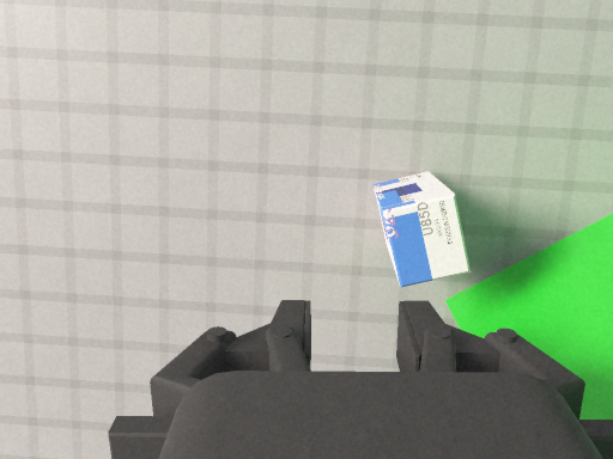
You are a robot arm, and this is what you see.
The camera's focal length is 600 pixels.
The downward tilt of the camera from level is 77°.
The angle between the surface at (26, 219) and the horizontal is 0°.
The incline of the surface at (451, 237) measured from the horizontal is 0°.
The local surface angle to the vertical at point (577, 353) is 0°.
